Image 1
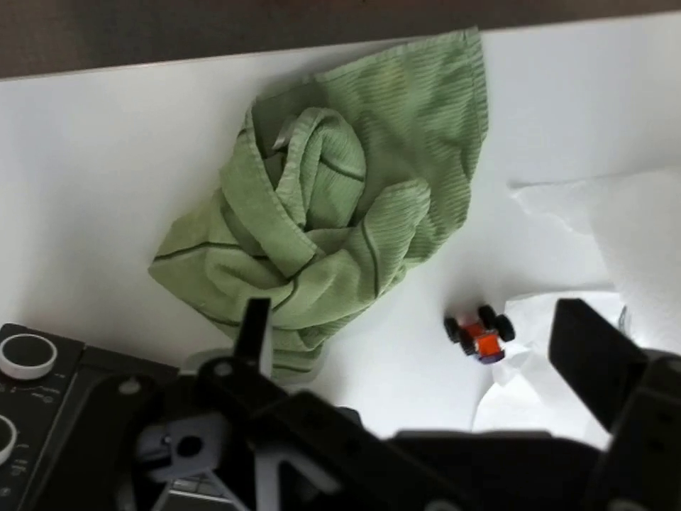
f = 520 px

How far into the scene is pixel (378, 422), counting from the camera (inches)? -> 24.0 in
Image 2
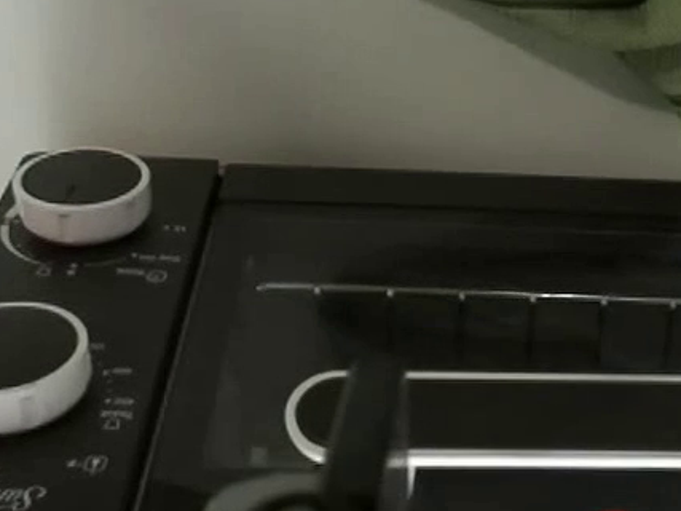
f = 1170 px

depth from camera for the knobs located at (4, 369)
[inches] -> 12.4 in
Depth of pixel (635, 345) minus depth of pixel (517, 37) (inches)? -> -2.7 in
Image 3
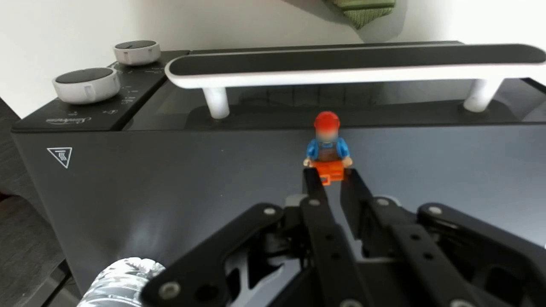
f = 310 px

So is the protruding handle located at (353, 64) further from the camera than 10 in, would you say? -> no
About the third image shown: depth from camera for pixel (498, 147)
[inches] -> 7.2 in
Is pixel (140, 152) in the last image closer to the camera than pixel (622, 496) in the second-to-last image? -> yes
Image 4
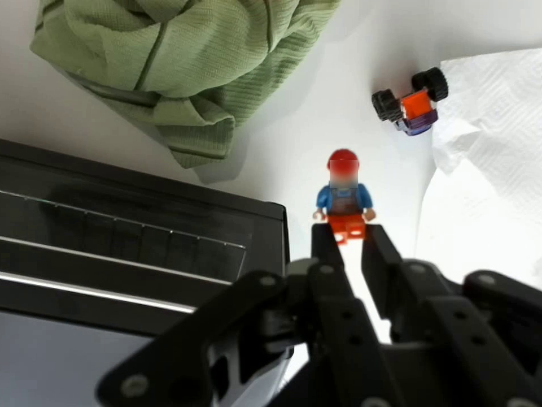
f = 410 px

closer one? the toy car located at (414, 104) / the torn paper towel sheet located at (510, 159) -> the toy car
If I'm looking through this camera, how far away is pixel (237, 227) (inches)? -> 15.1 in
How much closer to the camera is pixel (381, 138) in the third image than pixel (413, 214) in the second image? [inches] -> 9.3 in
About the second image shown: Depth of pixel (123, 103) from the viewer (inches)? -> 18.1 in
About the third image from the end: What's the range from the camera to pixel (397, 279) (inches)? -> 15.4 in
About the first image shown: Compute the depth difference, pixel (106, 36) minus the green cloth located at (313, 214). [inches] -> 23.5 in
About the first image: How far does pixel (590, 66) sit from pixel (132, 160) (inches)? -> 16.5 in
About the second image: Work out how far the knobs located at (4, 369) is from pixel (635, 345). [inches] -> 7.4 in
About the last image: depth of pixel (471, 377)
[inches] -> 3.0 in
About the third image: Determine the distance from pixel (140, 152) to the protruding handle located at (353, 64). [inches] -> 5.4 in
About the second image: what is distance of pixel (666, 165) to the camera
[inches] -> 18.1 in
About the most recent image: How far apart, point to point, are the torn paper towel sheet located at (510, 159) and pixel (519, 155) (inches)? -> 0.4 in
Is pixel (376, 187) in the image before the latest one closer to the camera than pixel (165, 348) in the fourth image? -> no
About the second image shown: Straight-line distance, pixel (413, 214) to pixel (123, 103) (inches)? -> 4.8 in
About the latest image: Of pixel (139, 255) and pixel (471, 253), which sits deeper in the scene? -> pixel (471, 253)
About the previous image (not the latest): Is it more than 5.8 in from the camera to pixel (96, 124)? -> yes
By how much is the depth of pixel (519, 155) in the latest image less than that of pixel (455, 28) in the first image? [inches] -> 30.0 in
